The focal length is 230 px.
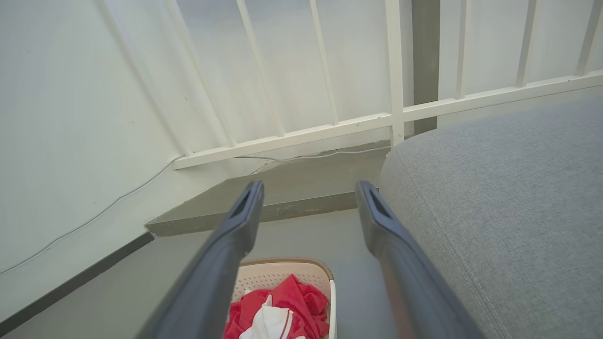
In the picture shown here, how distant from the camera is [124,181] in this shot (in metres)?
0.83

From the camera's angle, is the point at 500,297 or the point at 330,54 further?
the point at 330,54

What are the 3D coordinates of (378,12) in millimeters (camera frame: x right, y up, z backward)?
(289, 573, -818)

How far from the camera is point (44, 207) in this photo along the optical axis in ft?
2.30

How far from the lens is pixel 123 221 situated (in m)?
0.86

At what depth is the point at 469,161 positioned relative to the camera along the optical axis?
32.3 centimetres

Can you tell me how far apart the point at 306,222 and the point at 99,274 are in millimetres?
816

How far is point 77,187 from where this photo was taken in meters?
0.75

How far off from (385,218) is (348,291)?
551 millimetres

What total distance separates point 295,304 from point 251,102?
825 mm

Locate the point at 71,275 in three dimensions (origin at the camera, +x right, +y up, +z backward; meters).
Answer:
(-0.829, -0.387, -0.795)

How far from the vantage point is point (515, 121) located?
367 mm

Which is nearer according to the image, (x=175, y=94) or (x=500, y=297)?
(x=500, y=297)

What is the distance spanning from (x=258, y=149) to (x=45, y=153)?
660 mm

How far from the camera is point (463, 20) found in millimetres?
627

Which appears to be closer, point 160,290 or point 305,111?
point 160,290

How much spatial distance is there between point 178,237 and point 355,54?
1011 mm

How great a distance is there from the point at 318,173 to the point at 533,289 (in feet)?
2.48

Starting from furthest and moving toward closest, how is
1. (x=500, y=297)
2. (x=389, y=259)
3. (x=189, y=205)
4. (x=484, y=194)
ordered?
(x=189, y=205) > (x=484, y=194) > (x=500, y=297) > (x=389, y=259)

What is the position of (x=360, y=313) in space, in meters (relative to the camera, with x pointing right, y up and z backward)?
(0.136, -0.321, -0.502)

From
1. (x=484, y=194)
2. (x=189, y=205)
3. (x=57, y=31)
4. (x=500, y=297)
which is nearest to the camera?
(x=500, y=297)

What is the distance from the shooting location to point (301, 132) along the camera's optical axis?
2.715 ft

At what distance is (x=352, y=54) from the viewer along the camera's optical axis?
0.89 meters
